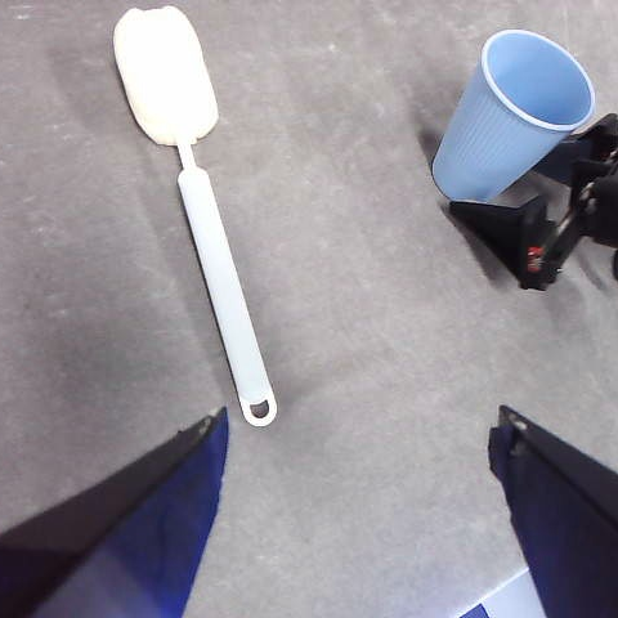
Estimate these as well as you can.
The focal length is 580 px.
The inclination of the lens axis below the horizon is 61°.
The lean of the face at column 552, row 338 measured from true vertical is 90°.
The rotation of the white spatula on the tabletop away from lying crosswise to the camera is 67°.
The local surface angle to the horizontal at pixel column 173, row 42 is 18°.
